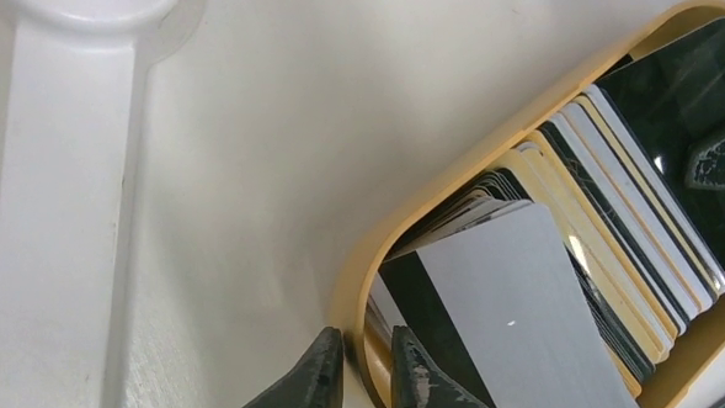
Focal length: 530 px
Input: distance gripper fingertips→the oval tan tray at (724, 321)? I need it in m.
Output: Approx. 0.125 m.
